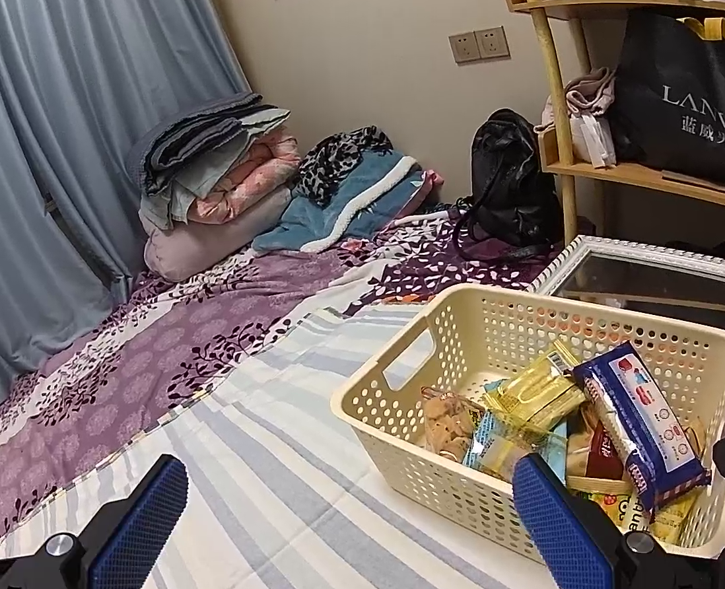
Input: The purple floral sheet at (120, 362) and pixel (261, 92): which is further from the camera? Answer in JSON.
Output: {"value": "pixel (261, 92)"}
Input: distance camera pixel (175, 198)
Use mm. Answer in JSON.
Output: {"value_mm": 1207}
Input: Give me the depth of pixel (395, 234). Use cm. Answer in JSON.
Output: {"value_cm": 114.2}
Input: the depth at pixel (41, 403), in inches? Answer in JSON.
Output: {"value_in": 34.9}
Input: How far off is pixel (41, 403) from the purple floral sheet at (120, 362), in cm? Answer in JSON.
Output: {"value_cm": 31.4}
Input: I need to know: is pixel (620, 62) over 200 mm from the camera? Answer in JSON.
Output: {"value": true}
